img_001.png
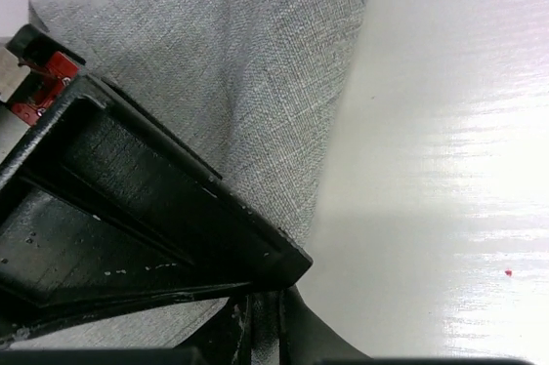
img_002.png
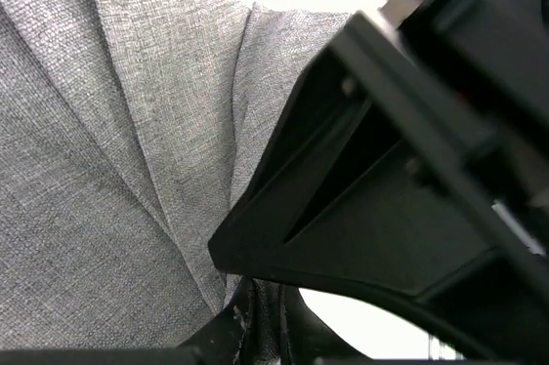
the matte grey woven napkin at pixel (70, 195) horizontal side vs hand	Left
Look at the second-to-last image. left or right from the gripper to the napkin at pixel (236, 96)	Left
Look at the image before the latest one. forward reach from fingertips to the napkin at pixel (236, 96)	5.2 cm
